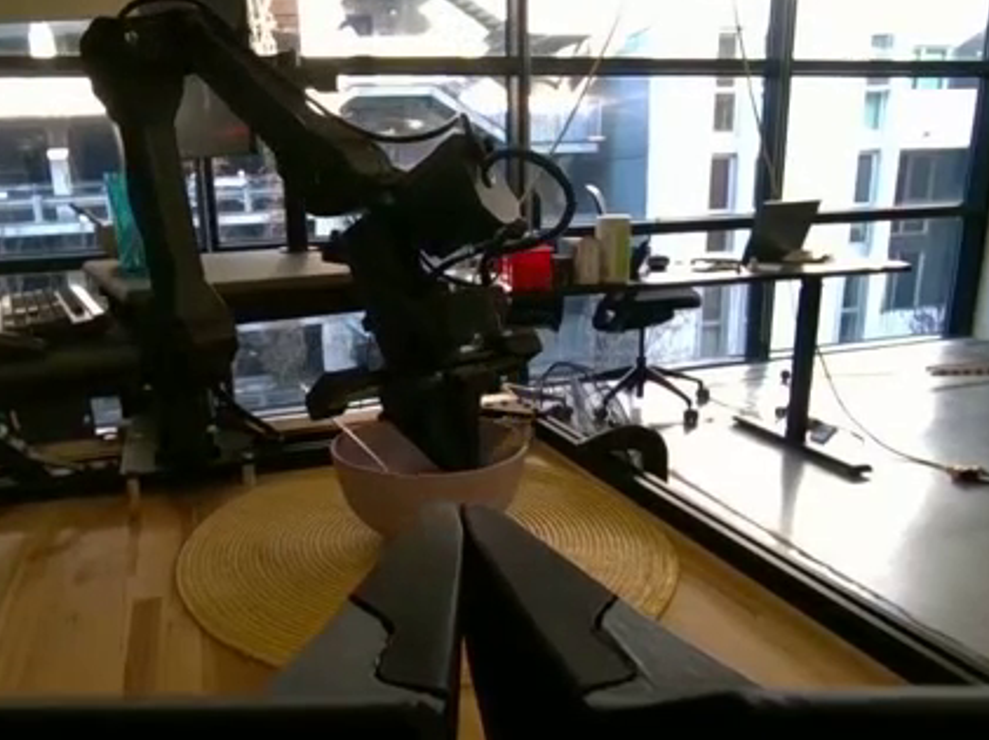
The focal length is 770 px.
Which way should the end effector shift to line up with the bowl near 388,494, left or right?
Left
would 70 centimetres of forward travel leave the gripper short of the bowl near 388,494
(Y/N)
N
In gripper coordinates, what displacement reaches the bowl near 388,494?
Left by 1.5 centimetres, down by 18.7 centimetres, forward by 37.2 centimetres
